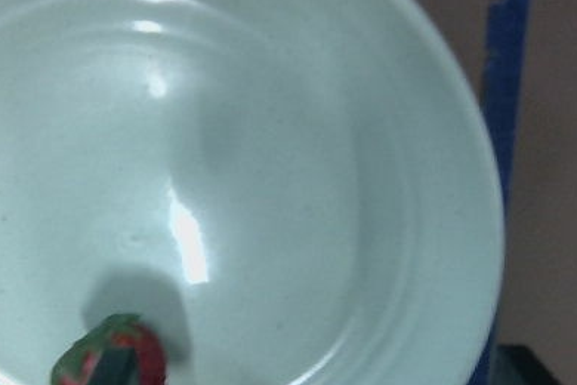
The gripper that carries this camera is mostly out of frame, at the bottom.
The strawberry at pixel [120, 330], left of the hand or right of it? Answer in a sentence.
With the gripper as reference, the strawberry at pixel [120, 330] sits to the left.
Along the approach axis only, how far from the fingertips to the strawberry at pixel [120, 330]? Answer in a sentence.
Ignoring sideways offset, the strawberry at pixel [120, 330] is ahead of the fingertips along the gripper's pointing direction by 4.5 centimetres.
